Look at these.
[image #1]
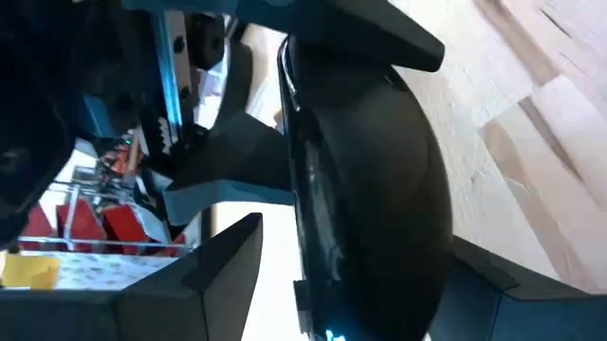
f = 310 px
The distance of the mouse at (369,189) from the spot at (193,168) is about 9.5 cm.
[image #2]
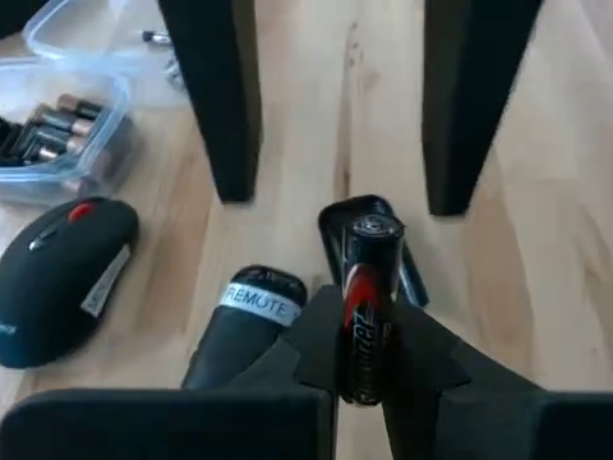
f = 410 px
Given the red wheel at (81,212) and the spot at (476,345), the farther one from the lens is the red wheel at (81,212).
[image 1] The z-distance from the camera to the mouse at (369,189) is 5.7 cm.
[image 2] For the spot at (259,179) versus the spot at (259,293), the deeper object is the spot at (259,179).
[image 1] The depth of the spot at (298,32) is 7.4 cm.
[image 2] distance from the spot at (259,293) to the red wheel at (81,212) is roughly 12.0 cm
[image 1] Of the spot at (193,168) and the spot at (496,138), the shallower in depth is the spot at (193,168).
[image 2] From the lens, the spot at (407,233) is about 23.6 cm away.
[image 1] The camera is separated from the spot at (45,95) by 9.6 cm.
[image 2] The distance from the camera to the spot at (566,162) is 24.5 cm.
